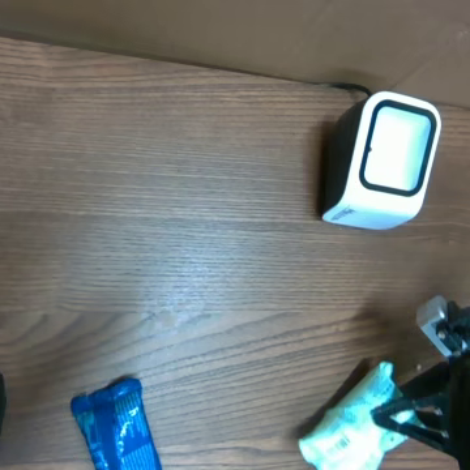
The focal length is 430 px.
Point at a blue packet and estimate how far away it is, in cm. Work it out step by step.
Position in the image: (107, 411)
Edges: (85, 438), (147, 423)
Size in the image = √((147 - 85)² + (438 - 423)²) = 64 px
Physical size ≈ 5.2 cm
Depth = focal length × physical size / size in the image = 430 × 5.2 / 64 = 34.9 cm
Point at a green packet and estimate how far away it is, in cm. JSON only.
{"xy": [347, 443], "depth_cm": 39.5}
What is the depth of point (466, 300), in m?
0.498
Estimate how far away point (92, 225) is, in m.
0.393
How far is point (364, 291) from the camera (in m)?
0.462
